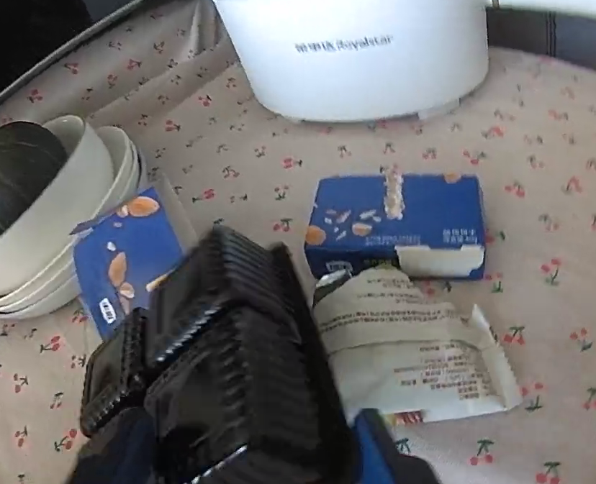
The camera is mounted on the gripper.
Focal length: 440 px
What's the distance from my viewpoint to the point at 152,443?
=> roughly 4.3 inches
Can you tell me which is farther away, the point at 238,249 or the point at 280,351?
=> the point at 238,249
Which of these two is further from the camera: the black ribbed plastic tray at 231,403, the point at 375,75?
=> the point at 375,75
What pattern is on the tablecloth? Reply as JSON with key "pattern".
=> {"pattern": "cherries"}
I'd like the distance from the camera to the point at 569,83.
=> roughly 12.7 inches
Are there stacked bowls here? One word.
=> Yes
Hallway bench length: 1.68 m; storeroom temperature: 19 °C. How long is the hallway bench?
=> 1.68 m
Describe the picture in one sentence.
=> A black ribbed plastic tray is in the foreground above a patterned cloth, with blue packaging, a crumpled wrapper, white bowls and a white container around it.
